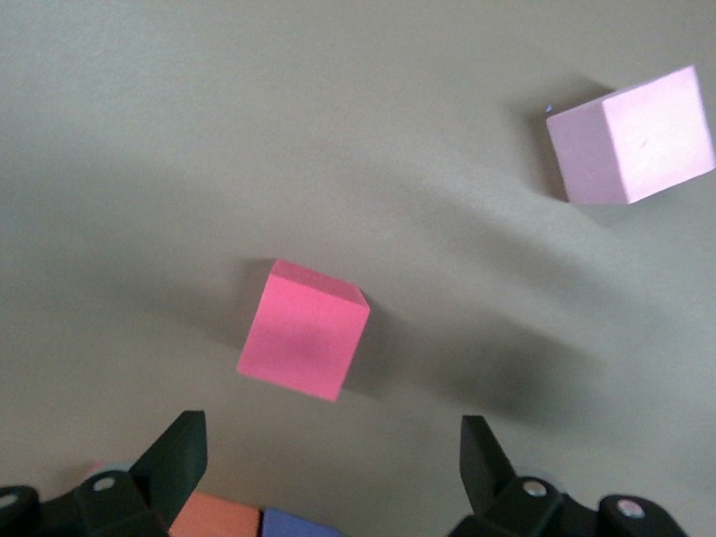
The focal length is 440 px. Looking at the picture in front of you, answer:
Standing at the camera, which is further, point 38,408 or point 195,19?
point 38,408

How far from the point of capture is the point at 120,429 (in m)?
0.295

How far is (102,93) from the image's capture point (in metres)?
0.263

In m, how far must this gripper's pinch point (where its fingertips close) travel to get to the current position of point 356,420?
0.160

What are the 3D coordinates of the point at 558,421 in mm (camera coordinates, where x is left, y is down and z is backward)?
(-156, 117, -340)

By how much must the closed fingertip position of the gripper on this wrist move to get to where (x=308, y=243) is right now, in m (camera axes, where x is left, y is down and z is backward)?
(0.026, -0.083, -0.129)

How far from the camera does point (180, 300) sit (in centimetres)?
28.8

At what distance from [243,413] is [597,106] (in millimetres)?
300

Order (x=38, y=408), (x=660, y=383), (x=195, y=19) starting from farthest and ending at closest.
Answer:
(x=660, y=383)
(x=38, y=408)
(x=195, y=19)

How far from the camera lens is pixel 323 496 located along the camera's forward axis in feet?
1.061

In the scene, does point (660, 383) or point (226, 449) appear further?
point (660, 383)

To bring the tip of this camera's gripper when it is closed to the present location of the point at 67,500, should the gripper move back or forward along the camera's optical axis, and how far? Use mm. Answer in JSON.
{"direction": "back", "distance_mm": 60}

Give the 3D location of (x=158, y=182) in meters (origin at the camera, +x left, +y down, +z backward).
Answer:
(0.129, -0.058, -0.275)

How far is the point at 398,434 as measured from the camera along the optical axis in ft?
1.062

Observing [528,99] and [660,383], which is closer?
[528,99]

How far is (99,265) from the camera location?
27.8cm

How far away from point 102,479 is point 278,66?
248 mm

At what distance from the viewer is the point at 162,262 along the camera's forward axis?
0.282 metres

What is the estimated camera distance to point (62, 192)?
26.8 centimetres

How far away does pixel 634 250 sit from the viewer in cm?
32.6

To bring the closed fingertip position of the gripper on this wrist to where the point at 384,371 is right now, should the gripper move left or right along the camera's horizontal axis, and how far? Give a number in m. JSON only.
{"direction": "right", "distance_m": 0.027}

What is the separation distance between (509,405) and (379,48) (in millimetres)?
273

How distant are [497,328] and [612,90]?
188mm

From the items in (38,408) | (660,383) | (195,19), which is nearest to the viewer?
(195,19)

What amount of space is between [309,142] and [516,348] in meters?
0.211

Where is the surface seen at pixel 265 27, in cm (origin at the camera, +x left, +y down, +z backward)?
(6.0, -15.4, -26.9)

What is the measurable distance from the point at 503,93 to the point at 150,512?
30.4 centimetres
